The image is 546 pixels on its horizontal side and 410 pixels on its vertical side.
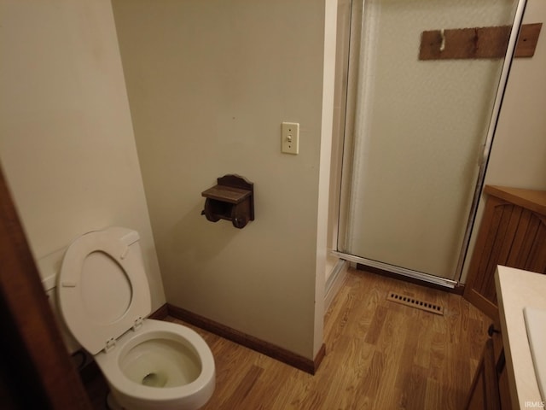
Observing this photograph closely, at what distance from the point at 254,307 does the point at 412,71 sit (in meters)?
1.62

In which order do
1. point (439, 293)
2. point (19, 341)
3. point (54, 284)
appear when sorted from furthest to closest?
point (439, 293)
point (54, 284)
point (19, 341)

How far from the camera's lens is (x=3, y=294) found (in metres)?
0.30

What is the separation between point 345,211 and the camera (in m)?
2.27

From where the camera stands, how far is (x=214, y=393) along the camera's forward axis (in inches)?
59.3

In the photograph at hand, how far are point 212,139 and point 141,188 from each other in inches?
22.6

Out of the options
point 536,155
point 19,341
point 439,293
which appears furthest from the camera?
point 439,293

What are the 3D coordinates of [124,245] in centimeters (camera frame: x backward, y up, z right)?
(-138, -18, -67)

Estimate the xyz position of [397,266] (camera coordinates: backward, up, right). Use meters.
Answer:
(-2.21, -0.45, 0.91)

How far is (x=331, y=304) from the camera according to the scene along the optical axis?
2.09 metres

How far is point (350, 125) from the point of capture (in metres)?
2.03

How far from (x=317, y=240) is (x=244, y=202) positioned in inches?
14.2

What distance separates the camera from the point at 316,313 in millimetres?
1483

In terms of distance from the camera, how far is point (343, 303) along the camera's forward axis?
210cm

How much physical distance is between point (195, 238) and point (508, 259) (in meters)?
1.78

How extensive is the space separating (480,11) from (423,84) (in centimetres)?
40

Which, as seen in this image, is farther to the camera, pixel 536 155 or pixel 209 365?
pixel 536 155

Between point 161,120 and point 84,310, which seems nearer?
point 84,310

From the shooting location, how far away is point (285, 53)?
109 cm

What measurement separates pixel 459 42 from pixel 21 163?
7.00 ft

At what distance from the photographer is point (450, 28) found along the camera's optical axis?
5.35ft

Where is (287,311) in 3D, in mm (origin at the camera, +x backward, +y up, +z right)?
(-1530, -534, 75)

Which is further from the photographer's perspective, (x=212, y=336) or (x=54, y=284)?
(x=212, y=336)
